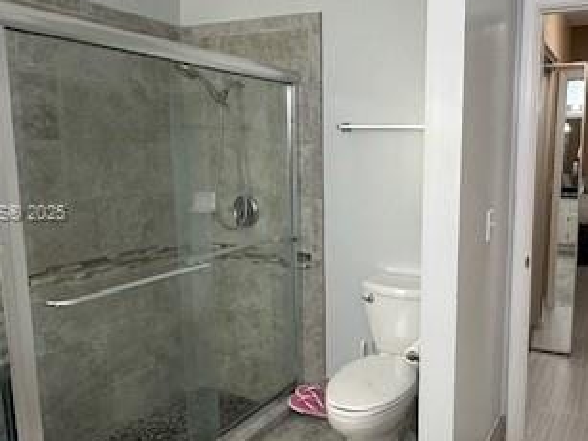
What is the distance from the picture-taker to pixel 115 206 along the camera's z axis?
2.51m

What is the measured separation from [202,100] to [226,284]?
921 millimetres

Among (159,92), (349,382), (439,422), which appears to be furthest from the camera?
(159,92)

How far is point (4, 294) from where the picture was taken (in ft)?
5.57

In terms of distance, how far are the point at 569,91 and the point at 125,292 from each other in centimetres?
313

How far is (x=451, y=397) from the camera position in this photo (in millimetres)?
1533

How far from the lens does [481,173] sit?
1660 millimetres

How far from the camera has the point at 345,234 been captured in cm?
261

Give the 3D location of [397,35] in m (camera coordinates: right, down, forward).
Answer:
(0.50, -0.88, 2.30)

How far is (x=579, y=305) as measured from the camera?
12.7 ft

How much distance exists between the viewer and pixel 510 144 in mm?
1992

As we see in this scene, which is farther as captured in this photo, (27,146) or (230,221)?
(230,221)

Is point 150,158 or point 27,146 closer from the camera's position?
point 27,146

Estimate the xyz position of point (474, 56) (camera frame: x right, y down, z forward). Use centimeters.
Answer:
(56, -51, 147)

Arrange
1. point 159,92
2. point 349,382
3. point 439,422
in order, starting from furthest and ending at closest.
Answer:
1. point 159,92
2. point 349,382
3. point 439,422

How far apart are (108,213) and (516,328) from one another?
1903 mm

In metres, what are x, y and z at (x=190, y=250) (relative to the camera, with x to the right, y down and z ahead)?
(-0.46, 0.14, 2.61)

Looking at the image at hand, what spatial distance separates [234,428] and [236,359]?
36 centimetres

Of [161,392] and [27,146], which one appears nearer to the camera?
[27,146]

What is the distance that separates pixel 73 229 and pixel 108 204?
0.18 meters

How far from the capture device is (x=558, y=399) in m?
2.48

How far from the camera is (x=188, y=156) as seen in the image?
259cm
